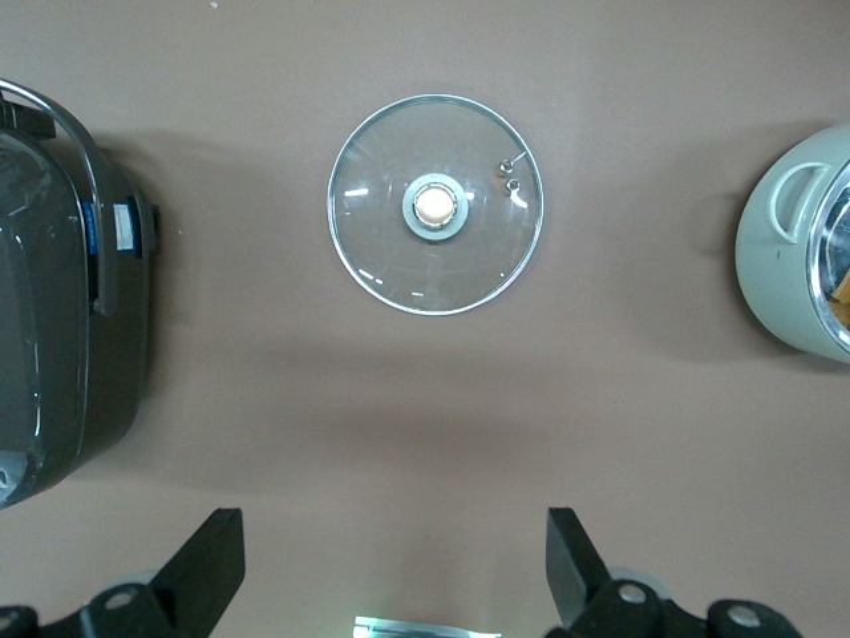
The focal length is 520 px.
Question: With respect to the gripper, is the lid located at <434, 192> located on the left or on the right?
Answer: From what I can see, right.

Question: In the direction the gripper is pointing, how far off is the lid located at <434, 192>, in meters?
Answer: Roughly 0.367 m.

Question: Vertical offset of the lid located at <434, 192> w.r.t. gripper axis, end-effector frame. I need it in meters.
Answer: 0.164 m up.

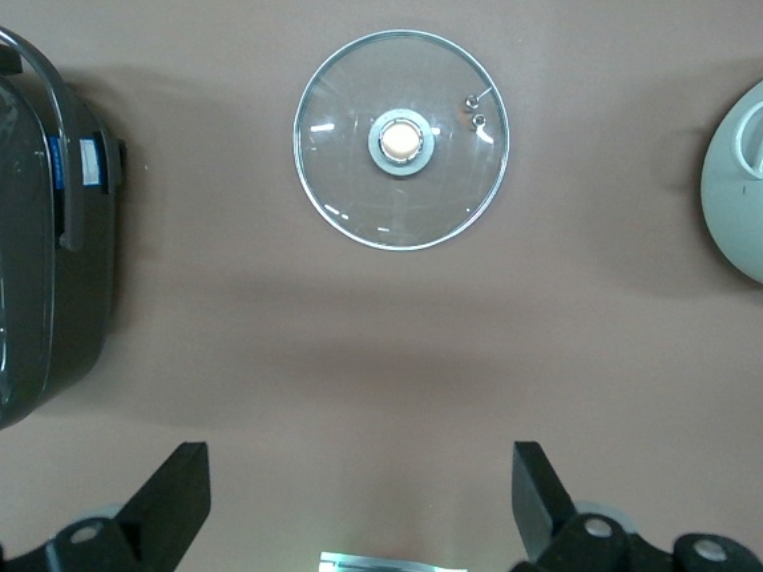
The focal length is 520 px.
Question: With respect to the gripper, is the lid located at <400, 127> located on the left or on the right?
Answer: From what I can see, right.

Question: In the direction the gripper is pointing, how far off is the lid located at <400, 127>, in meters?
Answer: Roughly 0.369 m.

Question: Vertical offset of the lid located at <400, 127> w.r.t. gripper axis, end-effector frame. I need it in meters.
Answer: 0.162 m up.

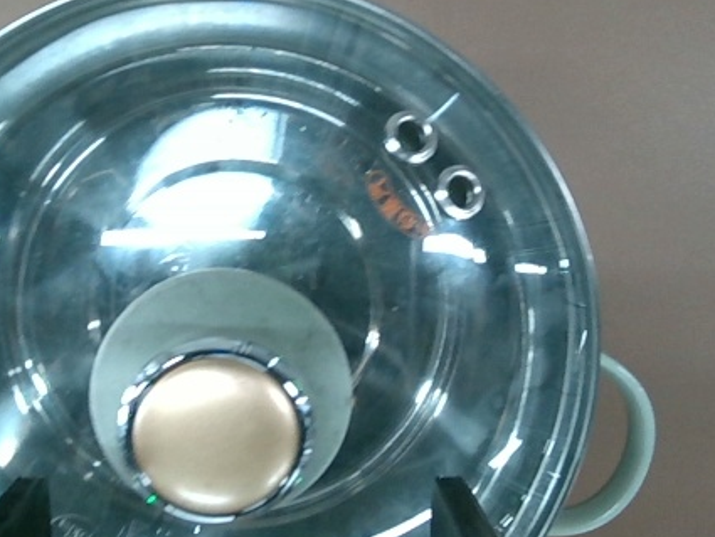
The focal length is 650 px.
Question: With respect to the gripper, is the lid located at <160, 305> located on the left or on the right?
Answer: From what I can see, left.

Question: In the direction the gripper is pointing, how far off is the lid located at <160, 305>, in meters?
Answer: Roughly 0.006 m.

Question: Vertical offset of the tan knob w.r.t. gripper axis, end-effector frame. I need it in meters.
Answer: 0.023 m up.

